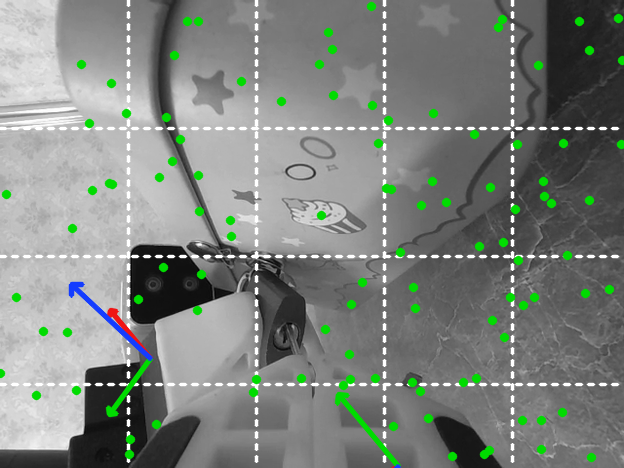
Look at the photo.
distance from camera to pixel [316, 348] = 11.9 centimetres
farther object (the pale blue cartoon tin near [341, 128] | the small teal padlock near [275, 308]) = the small teal padlock
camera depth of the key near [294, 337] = 11.1 centimetres
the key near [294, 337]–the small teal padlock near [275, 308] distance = 1.1 centimetres
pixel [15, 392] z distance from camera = 62.5 centimetres
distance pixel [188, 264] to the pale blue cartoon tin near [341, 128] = 15.9 centimetres
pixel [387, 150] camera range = 6.4 centimetres
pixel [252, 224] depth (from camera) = 9.9 centimetres
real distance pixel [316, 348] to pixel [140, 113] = 8.4 centimetres
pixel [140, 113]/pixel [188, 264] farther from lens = pixel [188, 264]
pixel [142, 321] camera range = 17.9 centimetres
